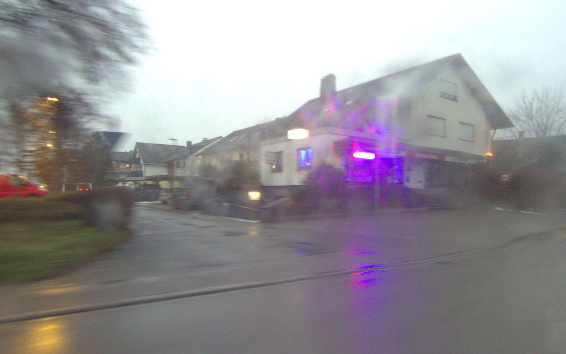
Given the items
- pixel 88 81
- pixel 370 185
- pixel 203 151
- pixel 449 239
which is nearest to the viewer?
pixel 88 81

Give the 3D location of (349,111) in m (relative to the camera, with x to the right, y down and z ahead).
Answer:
(5.43, -5.14, 29.51)

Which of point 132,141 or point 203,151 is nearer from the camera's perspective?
point 132,141

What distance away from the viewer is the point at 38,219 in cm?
1026

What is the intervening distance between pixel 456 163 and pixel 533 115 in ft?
39.4

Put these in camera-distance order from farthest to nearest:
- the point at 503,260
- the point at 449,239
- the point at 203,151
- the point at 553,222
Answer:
the point at 203,151
the point at 553,222
the point at 449,239
the point at 503,260

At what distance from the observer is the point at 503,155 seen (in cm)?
3442

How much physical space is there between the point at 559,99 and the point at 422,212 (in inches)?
997

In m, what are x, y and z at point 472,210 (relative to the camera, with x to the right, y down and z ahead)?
(11.04, 1.87, 21.15)

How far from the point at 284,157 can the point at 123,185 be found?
45.2ft

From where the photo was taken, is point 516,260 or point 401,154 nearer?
point 516,260

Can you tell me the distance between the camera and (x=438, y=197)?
23519 millimetres

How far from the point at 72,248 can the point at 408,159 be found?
2213 cm

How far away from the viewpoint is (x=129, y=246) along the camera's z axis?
26.6 ft

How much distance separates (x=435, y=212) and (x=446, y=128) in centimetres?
1148

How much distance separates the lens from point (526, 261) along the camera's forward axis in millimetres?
7622

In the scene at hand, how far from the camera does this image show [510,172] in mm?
25712

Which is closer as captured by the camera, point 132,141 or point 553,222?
point 132,141

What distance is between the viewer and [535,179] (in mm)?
26284

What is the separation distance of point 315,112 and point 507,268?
88.0 ft

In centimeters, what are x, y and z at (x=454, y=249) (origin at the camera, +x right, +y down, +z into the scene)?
(441, 179, 925)

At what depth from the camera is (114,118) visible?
34.6 ft

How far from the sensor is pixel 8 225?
932 centimetres
